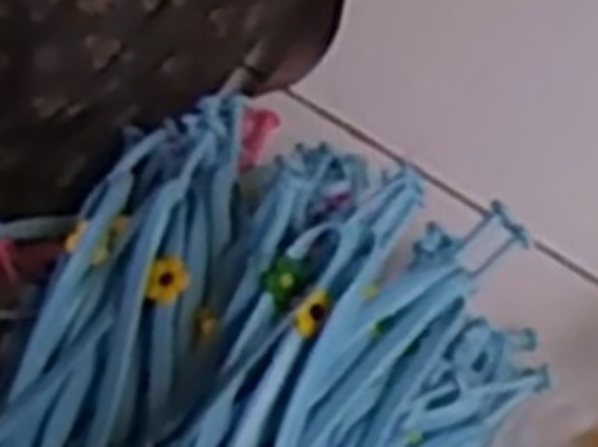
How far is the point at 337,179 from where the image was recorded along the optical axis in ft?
2.356

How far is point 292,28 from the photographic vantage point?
34.43 inches

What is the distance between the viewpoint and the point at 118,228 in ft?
2.382

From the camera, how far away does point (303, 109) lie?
872 millimetres

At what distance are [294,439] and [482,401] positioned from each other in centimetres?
9.7

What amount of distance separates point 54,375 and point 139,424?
4.5 cm

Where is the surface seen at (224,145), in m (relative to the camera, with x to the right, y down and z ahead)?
(-0.036, -0.037, 0.716)

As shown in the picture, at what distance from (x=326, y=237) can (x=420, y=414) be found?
9.0 centimetres

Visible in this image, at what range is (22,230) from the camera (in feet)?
2.513

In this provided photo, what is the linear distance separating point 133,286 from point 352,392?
12.0 cm

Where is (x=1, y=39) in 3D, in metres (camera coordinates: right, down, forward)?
(-0.150, -0.093, 0.751)

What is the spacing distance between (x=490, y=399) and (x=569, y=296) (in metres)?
0.136

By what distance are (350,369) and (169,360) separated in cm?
9.1

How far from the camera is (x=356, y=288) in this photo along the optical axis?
66.1 cm

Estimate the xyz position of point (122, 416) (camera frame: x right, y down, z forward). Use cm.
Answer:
(-8.1, 8.8, 69.3)

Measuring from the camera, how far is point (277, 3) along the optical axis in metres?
0.852

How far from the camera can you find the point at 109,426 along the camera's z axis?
0.693 metres

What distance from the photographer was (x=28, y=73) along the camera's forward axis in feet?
2.456
